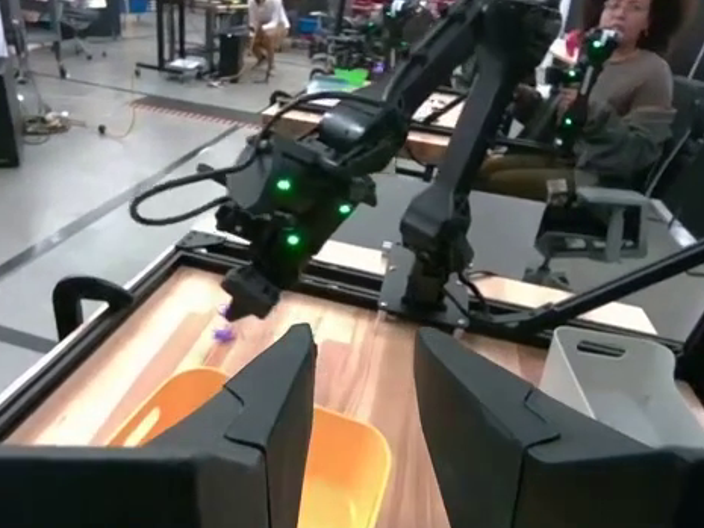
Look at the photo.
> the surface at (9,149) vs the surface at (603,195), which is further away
the surface at (9,149)
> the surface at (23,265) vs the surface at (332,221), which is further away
the surface at (23,265)
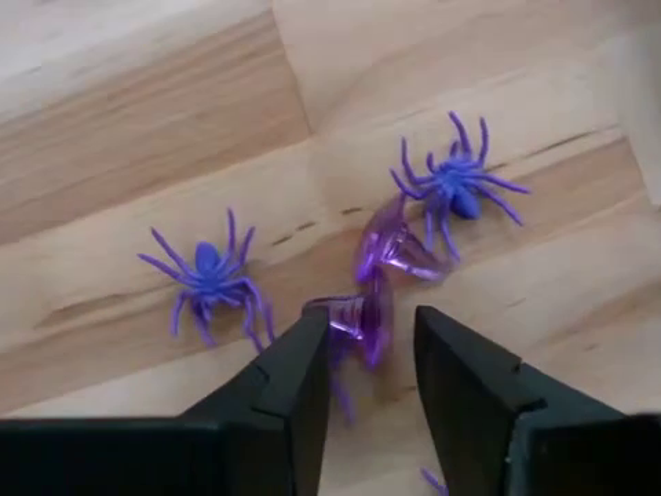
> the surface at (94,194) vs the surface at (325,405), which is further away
the surface at (94,194)
